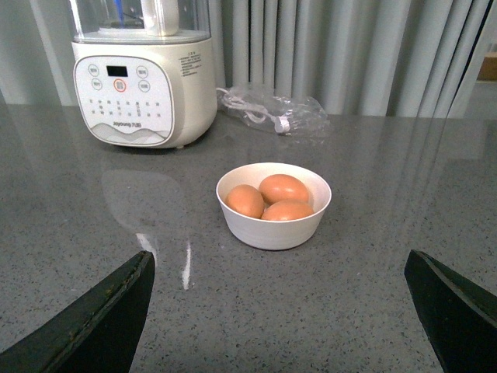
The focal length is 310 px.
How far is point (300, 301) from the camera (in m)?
0.258
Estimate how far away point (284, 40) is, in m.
0.633
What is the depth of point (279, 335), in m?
0.231
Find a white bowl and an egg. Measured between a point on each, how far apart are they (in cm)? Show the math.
White bowl: at (259, 233), depth ≈ 29.1 cm
Egg: at (244, 198), depth ≈ 31.5 cm
Difference in the image plane ≈ 3.5 cm
Depth difference = 31.5 − 29.1 = 2.4 cm
Straight-line distance = √(difference in the image plane² + depth difference²) = √(3.5² + 2.4²) = 4.2 cm
